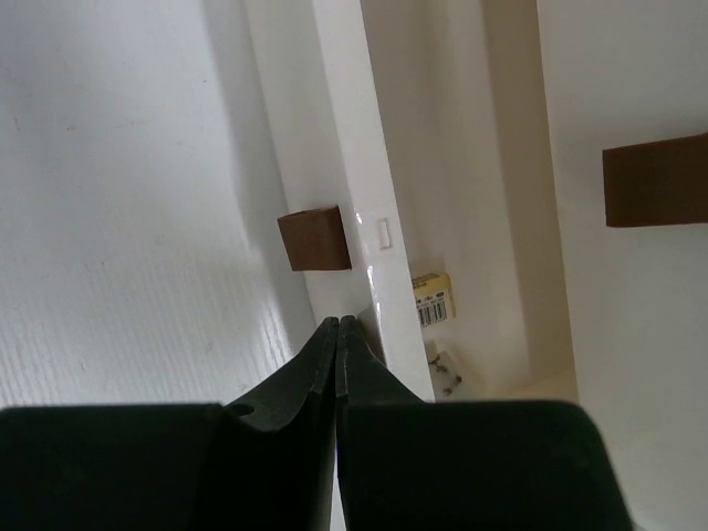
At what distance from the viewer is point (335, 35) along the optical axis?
0.108 metres

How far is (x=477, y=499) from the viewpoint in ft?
0.096

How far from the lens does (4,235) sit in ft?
0.501

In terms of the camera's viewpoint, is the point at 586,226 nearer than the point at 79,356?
Yes

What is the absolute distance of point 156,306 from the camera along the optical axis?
17.5cm

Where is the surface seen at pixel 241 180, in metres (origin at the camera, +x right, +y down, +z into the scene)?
(-0.048, -0.037, 0.183)

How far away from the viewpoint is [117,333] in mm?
170

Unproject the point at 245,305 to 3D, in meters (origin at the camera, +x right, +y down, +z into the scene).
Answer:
(-0.048, 0.016, 0.189)

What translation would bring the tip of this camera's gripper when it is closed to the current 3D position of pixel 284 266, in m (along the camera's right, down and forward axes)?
(-0.026, -0.020, 0.045)

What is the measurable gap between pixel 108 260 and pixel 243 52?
9.9 cm

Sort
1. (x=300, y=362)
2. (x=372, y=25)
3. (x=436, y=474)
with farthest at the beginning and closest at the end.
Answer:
(x=372, y=25) > (x=300, y=362) > (x=436, y=474)

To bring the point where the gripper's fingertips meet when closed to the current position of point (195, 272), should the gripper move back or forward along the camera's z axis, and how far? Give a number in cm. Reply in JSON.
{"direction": "forward", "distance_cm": 3.0}

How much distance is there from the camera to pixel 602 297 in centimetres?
13.7

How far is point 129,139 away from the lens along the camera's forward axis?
165 millimetres

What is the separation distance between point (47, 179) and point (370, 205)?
0.401 ft

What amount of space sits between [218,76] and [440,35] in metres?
0.095

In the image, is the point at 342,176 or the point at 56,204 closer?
the point at 342,176

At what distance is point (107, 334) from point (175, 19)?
0.124 metres

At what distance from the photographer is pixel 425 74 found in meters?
0.193

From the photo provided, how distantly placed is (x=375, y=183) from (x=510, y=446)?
9.4 cm

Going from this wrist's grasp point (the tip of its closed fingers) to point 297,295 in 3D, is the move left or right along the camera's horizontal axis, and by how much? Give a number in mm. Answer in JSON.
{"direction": "left", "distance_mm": 21}

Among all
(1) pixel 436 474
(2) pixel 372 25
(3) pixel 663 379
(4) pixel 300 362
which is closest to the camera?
(1) pixel 436 474

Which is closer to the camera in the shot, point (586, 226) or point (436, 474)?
point (436, 474)

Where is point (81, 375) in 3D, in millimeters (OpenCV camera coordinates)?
(-106, 41, 167)

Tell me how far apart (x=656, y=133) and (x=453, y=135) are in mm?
97

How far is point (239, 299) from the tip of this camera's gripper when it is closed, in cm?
6.0

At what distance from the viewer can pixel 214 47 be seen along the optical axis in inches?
6.78
